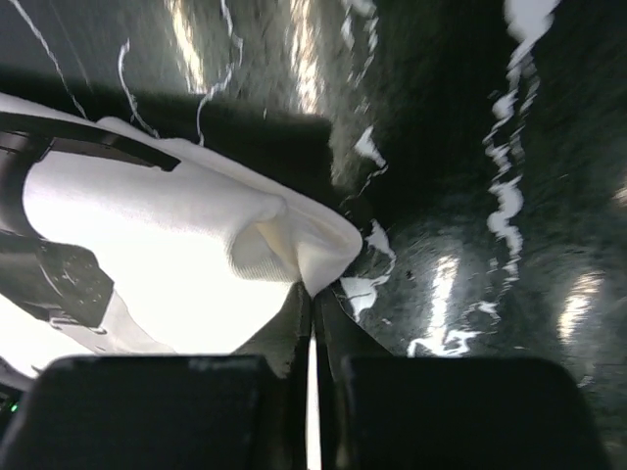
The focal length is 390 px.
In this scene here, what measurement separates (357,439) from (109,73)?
0.425ft

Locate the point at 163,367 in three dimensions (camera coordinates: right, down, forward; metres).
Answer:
(-0.014, 0.011, 0.034)

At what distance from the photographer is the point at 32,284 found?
0.147 metres

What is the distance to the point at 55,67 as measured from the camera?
12.3cm

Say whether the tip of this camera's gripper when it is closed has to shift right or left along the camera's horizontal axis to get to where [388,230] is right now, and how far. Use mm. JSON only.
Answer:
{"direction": "right", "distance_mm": 25}

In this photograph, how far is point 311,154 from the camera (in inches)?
4.49

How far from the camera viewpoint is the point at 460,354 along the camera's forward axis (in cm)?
15.4

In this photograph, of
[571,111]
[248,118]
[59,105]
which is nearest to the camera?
[571,111]

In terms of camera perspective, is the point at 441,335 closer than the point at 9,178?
No

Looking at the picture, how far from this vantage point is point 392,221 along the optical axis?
121 millimetres

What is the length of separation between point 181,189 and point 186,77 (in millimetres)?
32

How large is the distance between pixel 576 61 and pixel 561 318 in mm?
83

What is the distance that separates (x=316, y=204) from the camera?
4.83 inches

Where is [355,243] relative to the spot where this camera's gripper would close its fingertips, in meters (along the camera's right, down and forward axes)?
(0.014, -0.018, -0.023)

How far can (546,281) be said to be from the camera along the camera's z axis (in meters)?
0.117

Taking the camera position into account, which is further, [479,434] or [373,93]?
[373,93]

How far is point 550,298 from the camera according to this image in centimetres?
12.1

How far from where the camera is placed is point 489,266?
0.120m

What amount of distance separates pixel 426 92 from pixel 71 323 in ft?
0.538

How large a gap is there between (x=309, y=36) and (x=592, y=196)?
0.266 feet

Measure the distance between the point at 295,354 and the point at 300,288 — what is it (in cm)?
5.3

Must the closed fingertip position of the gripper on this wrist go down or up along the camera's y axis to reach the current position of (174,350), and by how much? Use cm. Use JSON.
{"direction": "down", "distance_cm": 2.7}

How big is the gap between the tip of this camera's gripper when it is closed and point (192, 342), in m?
0.054

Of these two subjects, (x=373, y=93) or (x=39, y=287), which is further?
(x=39, y=287)

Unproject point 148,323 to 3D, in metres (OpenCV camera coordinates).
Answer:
(-0.067, 0.034, 0.152)

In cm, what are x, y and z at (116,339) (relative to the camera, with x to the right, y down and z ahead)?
(-8.6, 4.3, 16.2)

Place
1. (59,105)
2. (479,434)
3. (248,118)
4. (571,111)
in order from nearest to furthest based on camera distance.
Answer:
1. (479,434)
2. (571,111)
3. (248,118)
4. (59,105)
